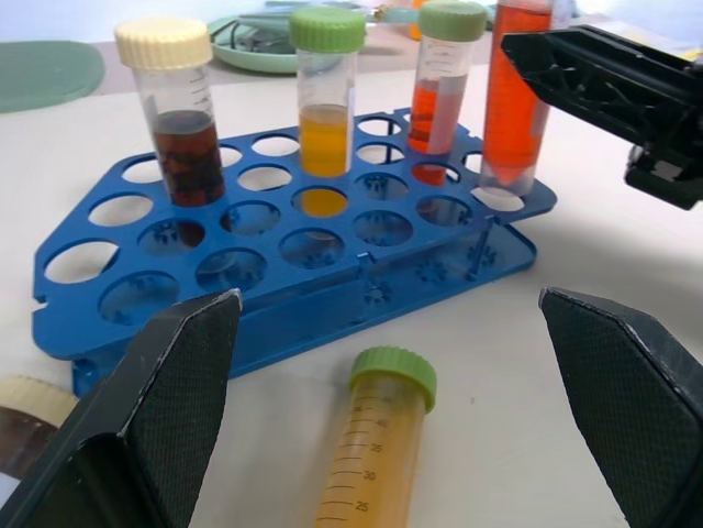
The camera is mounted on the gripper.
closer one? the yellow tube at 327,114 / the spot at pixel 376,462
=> the spot at pixel 376,462
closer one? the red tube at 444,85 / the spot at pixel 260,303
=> the spot at pixel 260,303
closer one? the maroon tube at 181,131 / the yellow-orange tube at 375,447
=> the yellow-orange tube
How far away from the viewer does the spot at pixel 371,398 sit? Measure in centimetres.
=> about 15.4 centimetres
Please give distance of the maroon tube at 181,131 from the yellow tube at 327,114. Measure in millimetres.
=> about 68 millimetres
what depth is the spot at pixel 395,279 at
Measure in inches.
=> about 8.9 inches
